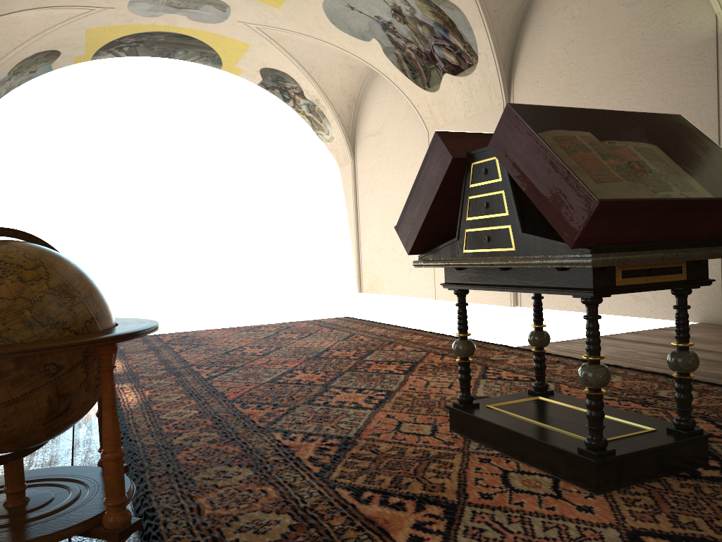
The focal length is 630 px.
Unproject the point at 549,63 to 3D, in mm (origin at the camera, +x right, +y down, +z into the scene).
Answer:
(3525, -4101, 11684)

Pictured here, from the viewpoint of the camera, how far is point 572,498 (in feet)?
9.88

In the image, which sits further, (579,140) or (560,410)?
(560,410)

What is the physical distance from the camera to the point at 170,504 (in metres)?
3.18

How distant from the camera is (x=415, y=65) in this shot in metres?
14.5

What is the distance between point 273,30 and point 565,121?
1471 cm

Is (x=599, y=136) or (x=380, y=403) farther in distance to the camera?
(x=380, y=403)

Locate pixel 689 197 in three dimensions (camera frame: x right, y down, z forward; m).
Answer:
(1.50, -0.39, 2.85)

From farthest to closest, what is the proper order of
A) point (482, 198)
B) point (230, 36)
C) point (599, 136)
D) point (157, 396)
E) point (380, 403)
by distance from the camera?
point (230, 36) → point (157, 396) → point (380, 403) → point (482, 198) → point (599, 136)

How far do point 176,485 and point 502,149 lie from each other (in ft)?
8.25

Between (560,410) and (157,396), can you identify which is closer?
(560,410)

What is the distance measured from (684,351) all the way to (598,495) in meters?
0.93

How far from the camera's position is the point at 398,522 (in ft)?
9.34

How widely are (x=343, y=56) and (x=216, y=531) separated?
53.7 ft

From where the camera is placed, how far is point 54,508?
2.65m

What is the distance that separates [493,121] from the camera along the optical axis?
13176 millimetres

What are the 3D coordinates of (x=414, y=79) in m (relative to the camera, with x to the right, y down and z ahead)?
(1.29, -4.86, 14.91)

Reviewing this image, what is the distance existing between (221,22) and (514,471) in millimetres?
15639

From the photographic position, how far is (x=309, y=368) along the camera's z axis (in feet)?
22.4

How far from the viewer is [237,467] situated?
3.69m

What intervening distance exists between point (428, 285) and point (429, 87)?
4906mm

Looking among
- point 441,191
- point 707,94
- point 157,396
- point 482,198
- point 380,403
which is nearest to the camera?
point 482,198

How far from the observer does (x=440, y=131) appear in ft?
12.4
